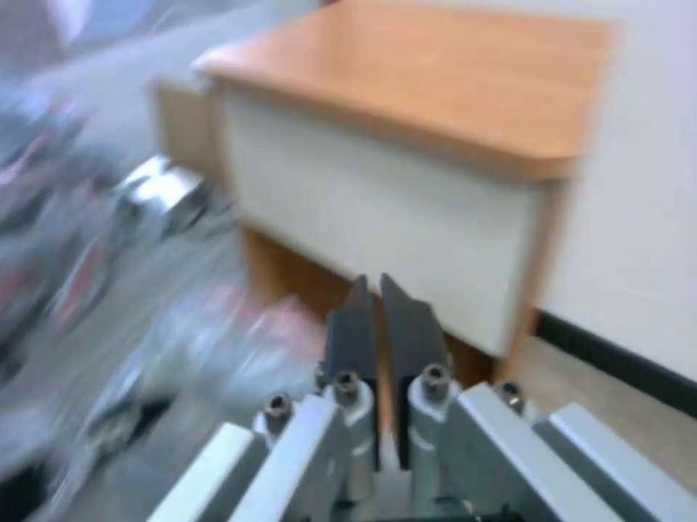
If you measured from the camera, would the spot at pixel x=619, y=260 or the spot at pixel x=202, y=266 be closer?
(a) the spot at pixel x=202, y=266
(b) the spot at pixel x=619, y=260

b

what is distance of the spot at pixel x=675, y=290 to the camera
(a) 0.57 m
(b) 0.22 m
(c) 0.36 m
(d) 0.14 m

a

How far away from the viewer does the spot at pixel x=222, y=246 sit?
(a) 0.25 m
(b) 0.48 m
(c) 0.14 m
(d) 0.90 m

d

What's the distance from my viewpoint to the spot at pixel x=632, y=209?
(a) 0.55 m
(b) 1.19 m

a

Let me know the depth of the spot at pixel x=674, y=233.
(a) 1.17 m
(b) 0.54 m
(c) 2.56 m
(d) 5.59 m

b

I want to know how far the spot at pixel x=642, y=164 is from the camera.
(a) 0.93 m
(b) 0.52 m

b

